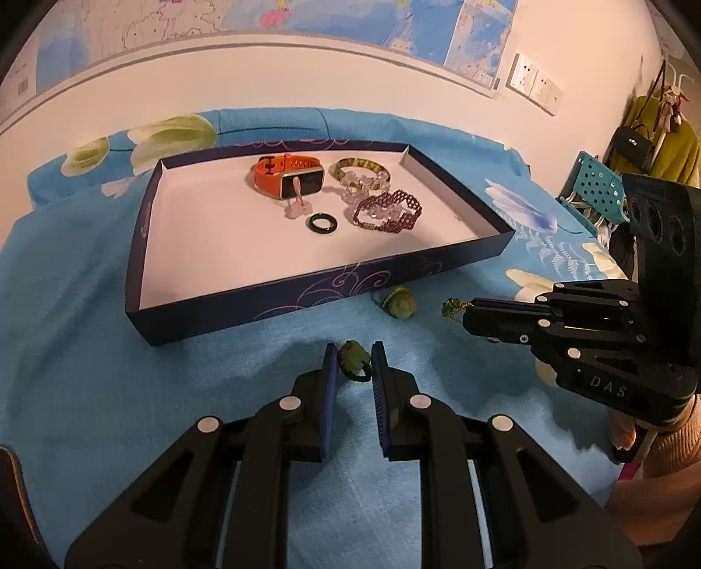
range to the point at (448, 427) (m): 0.066
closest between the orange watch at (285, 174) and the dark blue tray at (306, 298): dark blue tray
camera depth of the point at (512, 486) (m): 0.041
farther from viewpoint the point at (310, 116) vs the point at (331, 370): point at (310, 116)
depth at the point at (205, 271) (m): 0.155
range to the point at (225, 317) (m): 0.128
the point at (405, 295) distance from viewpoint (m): 0.166
